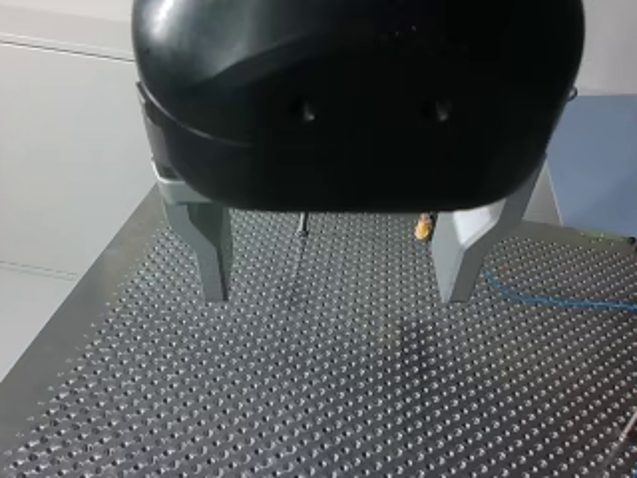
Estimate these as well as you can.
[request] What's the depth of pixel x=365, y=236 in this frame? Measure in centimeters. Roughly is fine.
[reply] 92
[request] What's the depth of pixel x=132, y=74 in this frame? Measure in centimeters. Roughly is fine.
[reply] 143
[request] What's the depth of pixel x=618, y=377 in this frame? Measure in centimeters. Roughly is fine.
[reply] 71
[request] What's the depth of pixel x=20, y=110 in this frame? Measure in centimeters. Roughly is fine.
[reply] 151
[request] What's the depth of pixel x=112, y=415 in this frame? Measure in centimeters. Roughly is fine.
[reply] 56
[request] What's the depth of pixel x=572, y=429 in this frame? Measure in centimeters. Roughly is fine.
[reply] 63
